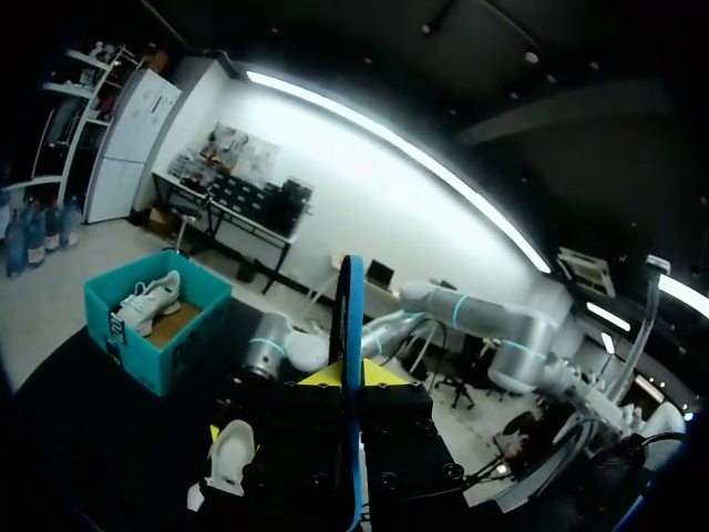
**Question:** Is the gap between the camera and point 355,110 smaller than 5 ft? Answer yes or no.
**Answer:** No

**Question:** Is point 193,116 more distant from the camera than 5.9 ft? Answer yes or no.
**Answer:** Yes

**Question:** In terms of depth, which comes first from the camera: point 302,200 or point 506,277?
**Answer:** Going with point 302,200.

